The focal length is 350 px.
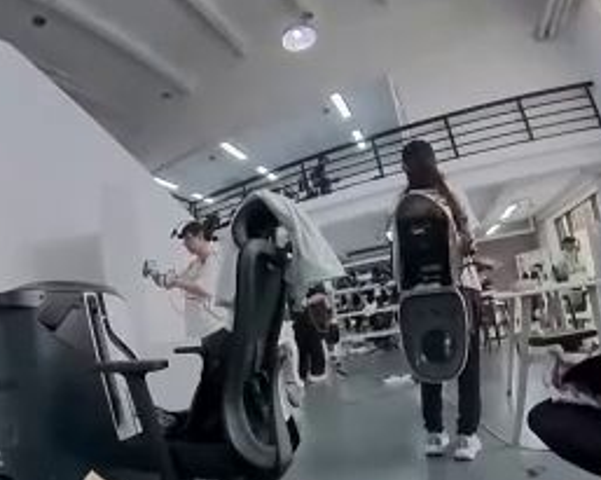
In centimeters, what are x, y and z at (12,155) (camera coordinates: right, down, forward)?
(-208.8, -76.3, 211.9)

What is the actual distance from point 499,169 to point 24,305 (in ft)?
18.136

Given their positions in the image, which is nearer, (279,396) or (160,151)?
(279,396)

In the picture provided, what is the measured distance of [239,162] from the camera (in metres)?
7.937

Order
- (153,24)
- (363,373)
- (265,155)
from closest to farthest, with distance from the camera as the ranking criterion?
(363,373) → (153,24) → (265,155)

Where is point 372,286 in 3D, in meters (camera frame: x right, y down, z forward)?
(1.149, 0.709, 5.689)

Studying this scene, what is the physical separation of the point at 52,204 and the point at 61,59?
13.535 feet

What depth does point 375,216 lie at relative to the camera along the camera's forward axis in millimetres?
5815

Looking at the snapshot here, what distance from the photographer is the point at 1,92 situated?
2.206m

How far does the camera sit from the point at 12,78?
94.13 inches

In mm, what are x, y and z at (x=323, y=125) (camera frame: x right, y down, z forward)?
(496, -2220, 7123)

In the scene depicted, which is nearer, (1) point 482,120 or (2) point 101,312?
(2) point 101,312

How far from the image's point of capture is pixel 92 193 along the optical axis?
282.4 centimetres

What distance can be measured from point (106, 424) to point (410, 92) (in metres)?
6.357

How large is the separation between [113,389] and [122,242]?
120.0 centimetres

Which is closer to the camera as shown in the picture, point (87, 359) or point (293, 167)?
point (87, 359)

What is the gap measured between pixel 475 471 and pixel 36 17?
6.848 meters

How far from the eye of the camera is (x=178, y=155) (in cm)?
729.5

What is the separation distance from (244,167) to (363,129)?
2.675 m

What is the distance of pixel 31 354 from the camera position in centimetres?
89.1

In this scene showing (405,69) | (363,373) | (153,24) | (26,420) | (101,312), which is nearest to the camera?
(26,420)

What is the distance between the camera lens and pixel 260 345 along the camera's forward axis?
3.207 feet

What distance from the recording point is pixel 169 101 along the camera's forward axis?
6.900 m
